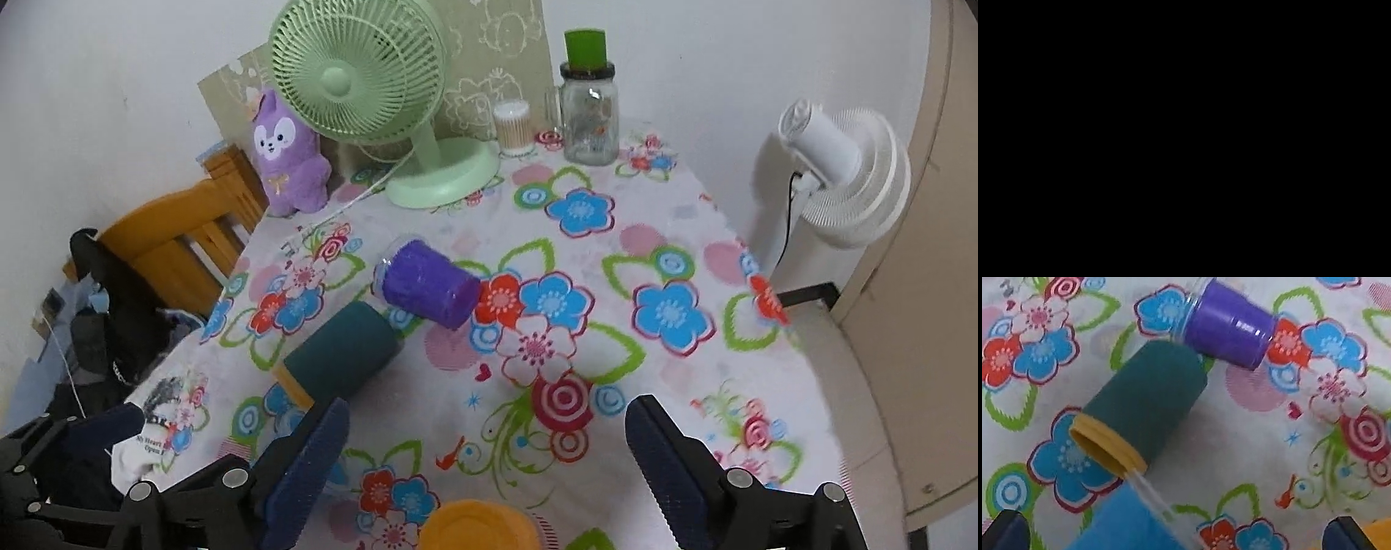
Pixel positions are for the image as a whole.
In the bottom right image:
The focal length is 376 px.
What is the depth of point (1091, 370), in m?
0.359
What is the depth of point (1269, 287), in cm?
40.9
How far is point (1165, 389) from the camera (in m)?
0.288
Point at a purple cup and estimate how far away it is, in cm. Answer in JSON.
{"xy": [1228, 331], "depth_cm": 31.4}
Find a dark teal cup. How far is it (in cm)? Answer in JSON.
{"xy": [1146, 404], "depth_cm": 27.8}
